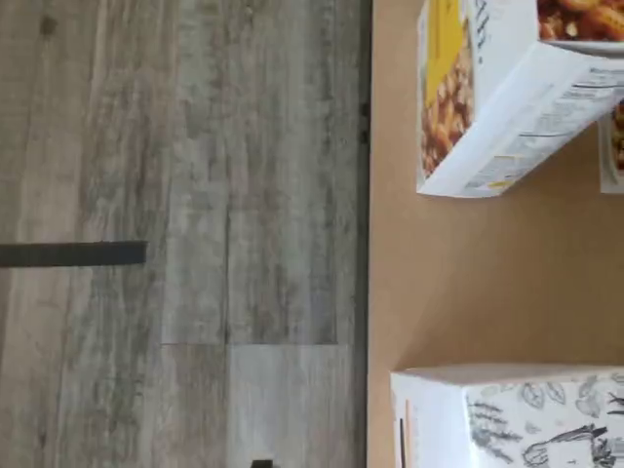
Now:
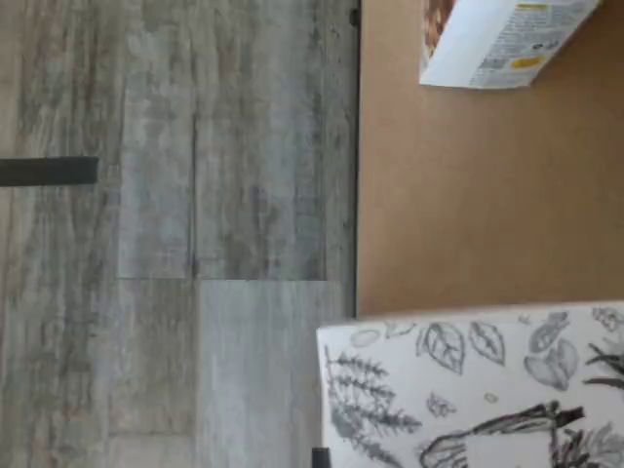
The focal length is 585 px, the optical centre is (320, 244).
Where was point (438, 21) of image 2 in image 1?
[434, 157]
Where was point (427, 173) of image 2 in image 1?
[423, 262]
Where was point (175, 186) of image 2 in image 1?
[211, 265]
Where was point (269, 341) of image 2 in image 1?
[289, 397]
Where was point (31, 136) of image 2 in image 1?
[89, 223]
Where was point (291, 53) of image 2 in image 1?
[307, 156]
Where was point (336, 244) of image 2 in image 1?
[345, 314]
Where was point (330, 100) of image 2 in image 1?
[339, 196]
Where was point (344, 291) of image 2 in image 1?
[352, 354]
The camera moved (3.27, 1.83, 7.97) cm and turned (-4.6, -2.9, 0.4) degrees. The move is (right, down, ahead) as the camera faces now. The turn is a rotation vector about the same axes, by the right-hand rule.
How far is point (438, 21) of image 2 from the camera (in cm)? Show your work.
Same point in image 1: (434, 157)
Lens distortion: small
Without the rotation = (434, 157) rotated by (4.6, 2.9, -0.4) degrees = (466, 106)
Disparity in y = 106 - 21 = 85 px
Pixels from centre = 106 - 244 = -138 px
Depth = (focal length · move down - pixels from centre · move ahead) / disparity = (585 · 1.83 - (-138) · 7.97) / 85 = (1070.55 - (-1099.86)) / 85 = 2170.41 / 85 = 25.5 cm
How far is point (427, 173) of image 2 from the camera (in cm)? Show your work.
Same point in image 1: (423, 262)
Lens distortion: small
Without the rotation = (423, 262) rotated by (4.6, 2.9, -0.4) degrees = (454, 214)
Disparity in y = 214 - 173 = 41 px
Pixels from centre = 214 - 244 = -30 px
Depth = (focal length · move down - pixels from centre · move ahead) / disparity = (585 · 1.83 - (-30) · 7.97) / 41 = (1070.55 - (-239.1)) / 41 = 1309.65 / 41 = 31.9 cm
